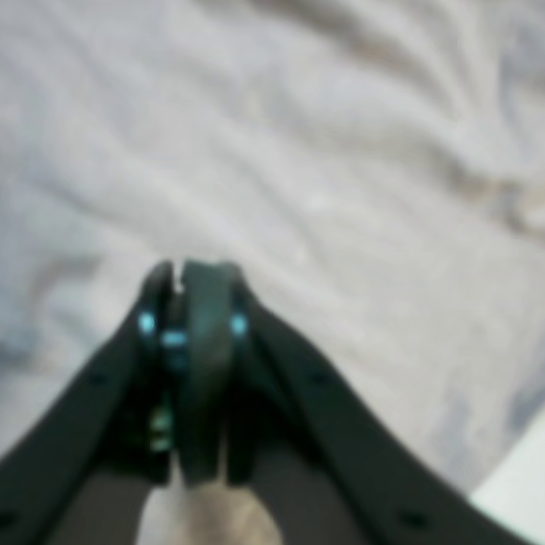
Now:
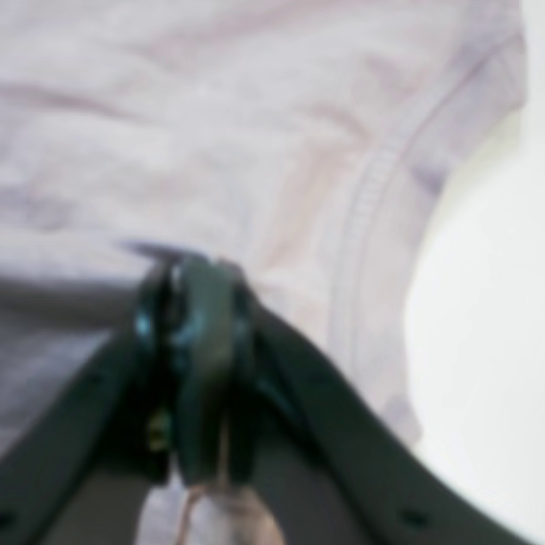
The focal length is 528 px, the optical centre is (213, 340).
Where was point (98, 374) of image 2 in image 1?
on the gripper
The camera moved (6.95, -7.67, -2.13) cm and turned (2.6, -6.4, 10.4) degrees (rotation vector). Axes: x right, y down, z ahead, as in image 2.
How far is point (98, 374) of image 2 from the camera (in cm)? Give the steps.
Same point in image 1: it moves with the camera, so can't triangulate
Depth ≈ 8.7 cm
